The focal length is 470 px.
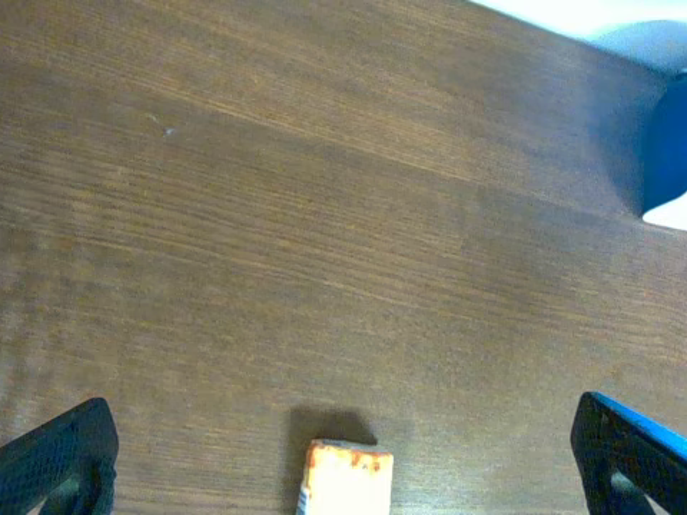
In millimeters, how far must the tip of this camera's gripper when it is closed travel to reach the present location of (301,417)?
231

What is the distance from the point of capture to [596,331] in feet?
1.214

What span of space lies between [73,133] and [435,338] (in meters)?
0.282

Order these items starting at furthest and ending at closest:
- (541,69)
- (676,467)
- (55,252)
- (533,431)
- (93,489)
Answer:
(541,69), (533,431), (55,252), (93,489), (676,467)

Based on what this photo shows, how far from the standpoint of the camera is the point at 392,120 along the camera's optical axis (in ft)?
1.148

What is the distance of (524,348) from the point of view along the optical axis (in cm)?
35.4

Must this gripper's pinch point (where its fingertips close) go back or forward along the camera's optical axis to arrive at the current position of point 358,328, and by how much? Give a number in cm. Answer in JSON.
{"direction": "forward", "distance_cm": 23.2}

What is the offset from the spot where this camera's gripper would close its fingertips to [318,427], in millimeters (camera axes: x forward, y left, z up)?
(219, 17, -81)

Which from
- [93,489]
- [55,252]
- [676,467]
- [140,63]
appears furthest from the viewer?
[140,63]

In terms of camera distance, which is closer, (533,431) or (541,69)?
(533,431)

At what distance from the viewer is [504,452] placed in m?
0.342

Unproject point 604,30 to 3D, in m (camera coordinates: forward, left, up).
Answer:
(0.380, -0.217, 0.188)

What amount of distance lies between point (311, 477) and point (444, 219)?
0.661 ft

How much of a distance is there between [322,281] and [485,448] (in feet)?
0.567

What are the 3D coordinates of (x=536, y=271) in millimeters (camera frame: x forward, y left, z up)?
(364, -152, -11)

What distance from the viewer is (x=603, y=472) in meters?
0.084

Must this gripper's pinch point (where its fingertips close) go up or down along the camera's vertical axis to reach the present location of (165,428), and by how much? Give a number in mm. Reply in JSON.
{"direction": "down", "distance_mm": 74}

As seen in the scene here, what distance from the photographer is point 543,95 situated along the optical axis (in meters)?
0.382

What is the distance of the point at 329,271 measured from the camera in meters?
0.327

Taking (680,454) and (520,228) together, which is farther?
(520,228)

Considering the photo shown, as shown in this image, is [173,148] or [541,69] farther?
[541,69]

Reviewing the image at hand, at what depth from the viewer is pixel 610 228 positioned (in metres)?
0.384

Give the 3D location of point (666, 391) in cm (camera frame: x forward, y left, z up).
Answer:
(37.9, -26.8, -11.1)

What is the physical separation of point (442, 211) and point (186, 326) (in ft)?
0.658

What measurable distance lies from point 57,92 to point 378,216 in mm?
228

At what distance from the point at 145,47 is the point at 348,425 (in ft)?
0.961

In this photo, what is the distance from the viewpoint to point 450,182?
35.5 cm
